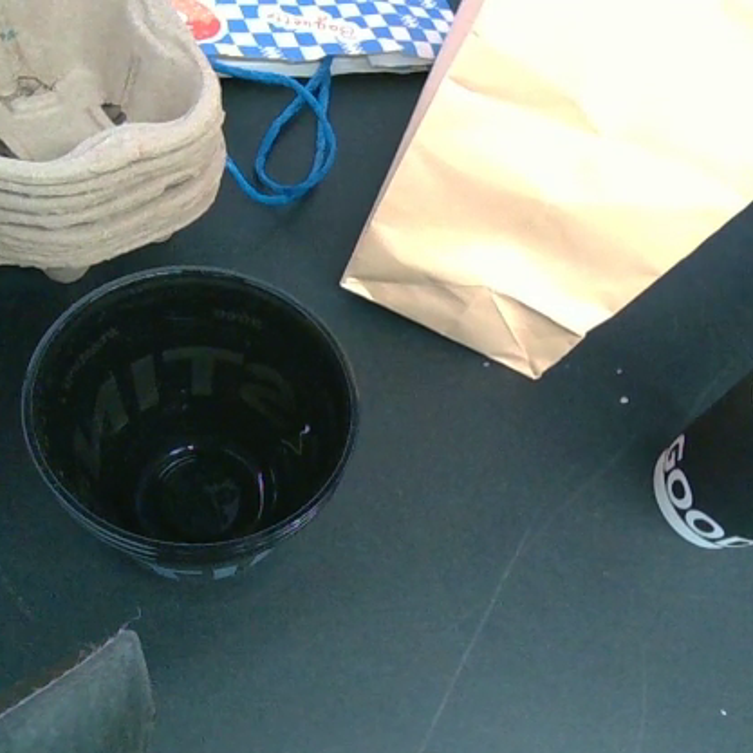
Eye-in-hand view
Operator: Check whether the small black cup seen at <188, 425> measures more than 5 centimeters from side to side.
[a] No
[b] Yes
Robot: b
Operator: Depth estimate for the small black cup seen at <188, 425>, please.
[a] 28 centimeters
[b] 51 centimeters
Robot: a
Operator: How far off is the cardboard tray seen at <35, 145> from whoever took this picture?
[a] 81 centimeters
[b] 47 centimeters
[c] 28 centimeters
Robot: c
